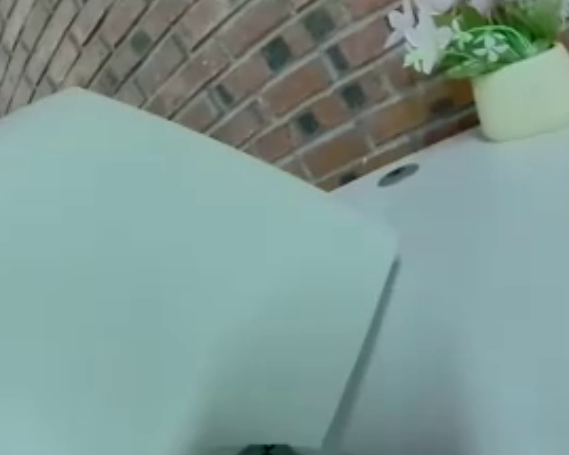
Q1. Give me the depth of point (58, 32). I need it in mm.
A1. About 545 mm from the camera.

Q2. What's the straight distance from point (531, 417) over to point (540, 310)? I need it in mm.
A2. The distance is about 63 mm.

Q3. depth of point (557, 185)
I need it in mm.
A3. The camera is 216 mm from point (557, 185).

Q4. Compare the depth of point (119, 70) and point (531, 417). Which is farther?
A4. Looks like point (119, 70).

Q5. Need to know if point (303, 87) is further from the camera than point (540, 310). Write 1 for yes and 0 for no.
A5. 1

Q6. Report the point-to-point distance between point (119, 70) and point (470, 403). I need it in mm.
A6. The distance is about 710 mm.

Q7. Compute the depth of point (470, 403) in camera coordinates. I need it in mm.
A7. That's 122 mm.

